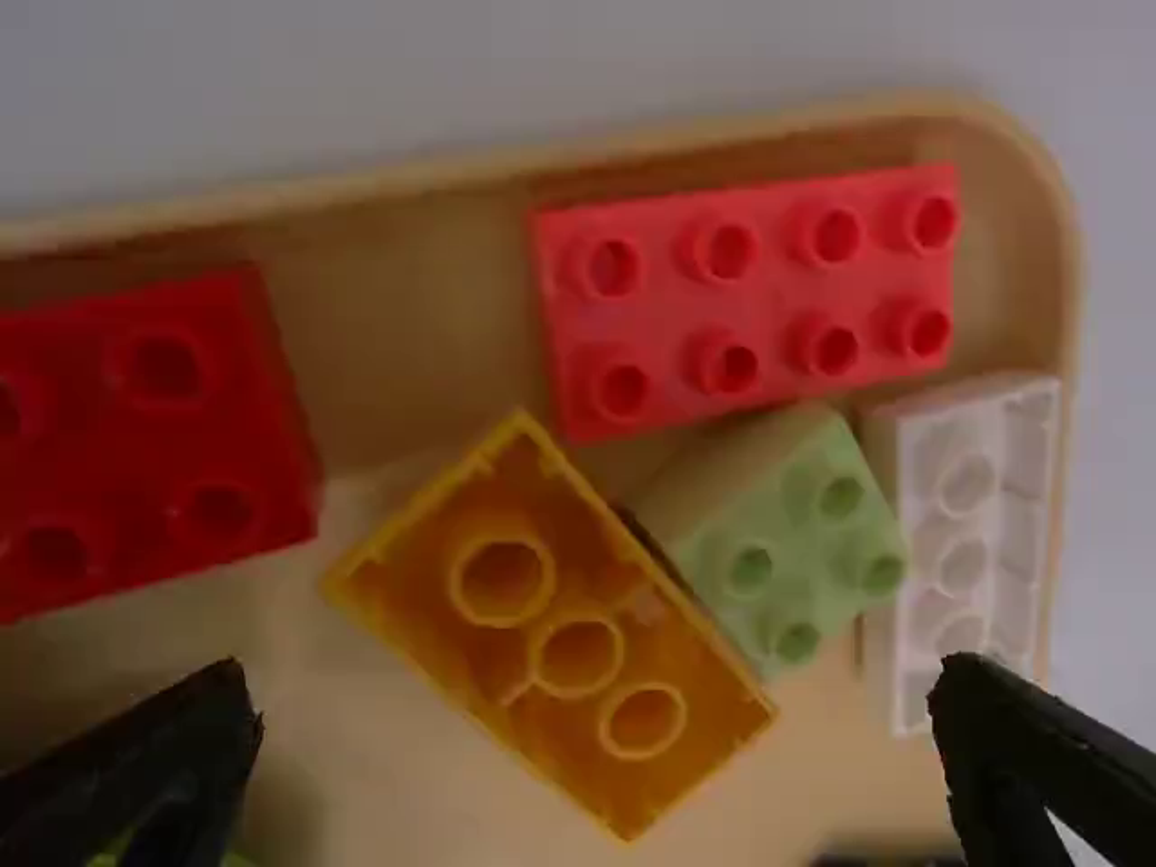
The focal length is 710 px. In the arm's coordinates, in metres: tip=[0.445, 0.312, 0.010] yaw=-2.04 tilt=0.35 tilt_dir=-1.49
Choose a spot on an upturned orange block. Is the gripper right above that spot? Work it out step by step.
Upturned orange block: pixel (562, 624)
Where the gripper would land: (592, 687)
Gap right in the image ≈ -0.004 m
Gap up in the image ≈ 0.009 m
Image right, in the arm's axes = (cos(yaw), sin(yaw)) = (cos(-2.04), sin(-2.04)) = (-0.452, -0.892)
Image up, in the arm's axes = (-sin(yaw), cos(yaw)) = (0.892, -0.452)
Move = gap right * image right + gap up * image up = -0.004 * (-0.452, -0.892) + 0.009 * (0.892, -0.452) = (0.010, 0.000) m
Target = tip + move = (0.445, 0.312) + (0.010, 0.000) = (0.455, 0.312) m
Length of the move = sqrt(0.010^2 + 0.000^2) = 0.010 m
Lined up (within 0.02 m)? 0.010 < 0.02, so yes
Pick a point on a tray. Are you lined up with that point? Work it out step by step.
Tray: pixel (418, 271)
Where the gripper would land: (592, 687)
Gap right in the image ≈ -0.018 m
Gap up in the image ≈ 0.055 m
Image right, in the arm's axes = (cos(yaw), sin(yaw)) = (cos(-2.04), sin(-2.04)) = (-0.452, -0.892)
Image up, in the arm's axes = (-sin(yaw), cos(yaw)) = (0.892, -0.452)
Move = gap right * image right + gap up * image up = -0.018 * (-0.452, -0.892) + 0.055 * (0.892, -0.452) = (0.057, -0.009) m
Target = tip + move = (0.445, 0.312) + (0.057, -0.009) = (0.502, 0.303) m
Length of the move = sqrt(0.057^2 + (-0.009)^2) = 0.058 m
Lined up (within 0.02 m)? 0.058 >= 0.02, so no
